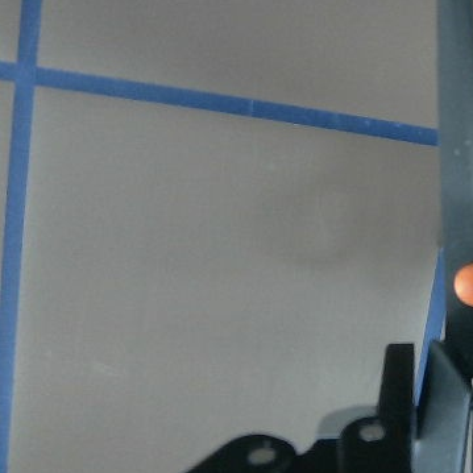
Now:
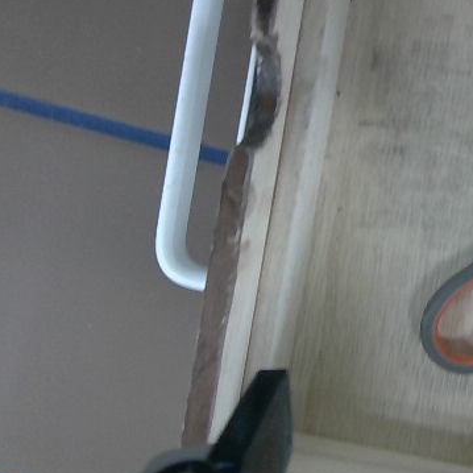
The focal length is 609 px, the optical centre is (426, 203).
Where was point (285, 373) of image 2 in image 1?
on the gripper
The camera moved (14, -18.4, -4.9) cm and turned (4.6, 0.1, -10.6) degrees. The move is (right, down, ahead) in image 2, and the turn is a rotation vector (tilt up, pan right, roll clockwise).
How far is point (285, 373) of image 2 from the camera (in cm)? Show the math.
Same point in image 1: it moves with the camera, so can't triangulate
Depth ≈ 14.4 cm
